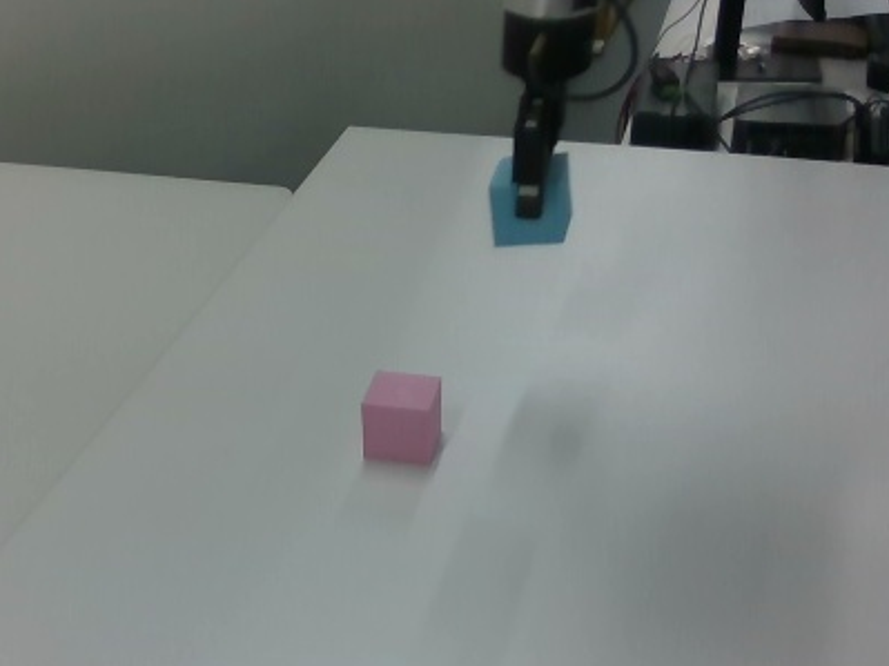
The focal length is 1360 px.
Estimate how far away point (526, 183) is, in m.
1.180
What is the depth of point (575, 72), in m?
1.122
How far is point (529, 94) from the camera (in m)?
1.133
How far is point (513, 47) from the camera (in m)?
1.122
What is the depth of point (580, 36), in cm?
110.3
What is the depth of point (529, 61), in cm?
111.6
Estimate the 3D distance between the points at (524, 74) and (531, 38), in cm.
3.1
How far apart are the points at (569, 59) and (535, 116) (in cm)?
5.2
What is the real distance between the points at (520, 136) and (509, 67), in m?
0.061
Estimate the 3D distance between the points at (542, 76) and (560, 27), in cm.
4.1
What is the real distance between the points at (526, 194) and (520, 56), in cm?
12.1
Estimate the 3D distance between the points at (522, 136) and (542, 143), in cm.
1.7
